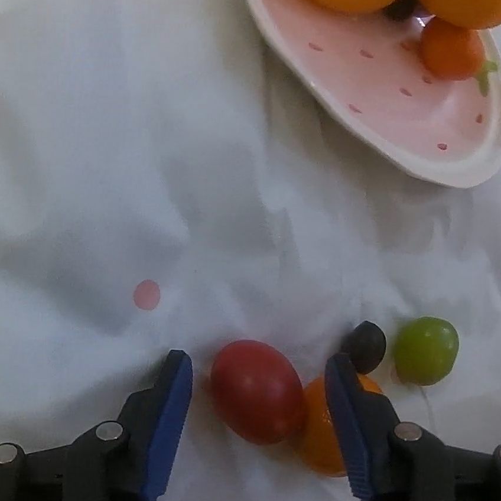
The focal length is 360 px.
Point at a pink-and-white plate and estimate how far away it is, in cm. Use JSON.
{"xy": [443, 132], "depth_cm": 17.5}
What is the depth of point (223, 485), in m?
0.117
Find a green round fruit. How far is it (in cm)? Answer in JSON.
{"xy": [426, 343], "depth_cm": 14.7}
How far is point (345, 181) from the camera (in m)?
0.146
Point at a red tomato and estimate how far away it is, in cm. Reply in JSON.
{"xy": [256, 388], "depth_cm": 11.0}
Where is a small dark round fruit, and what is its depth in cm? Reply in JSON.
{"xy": [364, 343], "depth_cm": 14.4}
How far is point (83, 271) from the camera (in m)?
0.104
